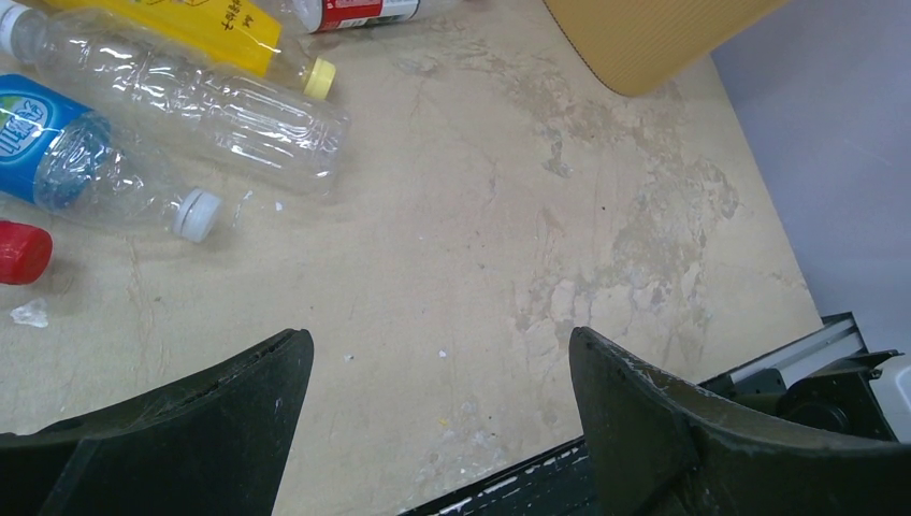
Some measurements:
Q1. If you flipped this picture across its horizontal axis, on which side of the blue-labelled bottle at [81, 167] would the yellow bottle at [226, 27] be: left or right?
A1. Right

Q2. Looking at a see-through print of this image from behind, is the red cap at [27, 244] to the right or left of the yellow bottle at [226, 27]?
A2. Right

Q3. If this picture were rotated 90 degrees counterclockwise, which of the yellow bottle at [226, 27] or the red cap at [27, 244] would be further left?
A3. The yellow bottle

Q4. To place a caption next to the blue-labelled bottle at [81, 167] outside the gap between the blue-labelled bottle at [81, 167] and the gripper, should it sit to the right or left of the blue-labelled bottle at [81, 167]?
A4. Left

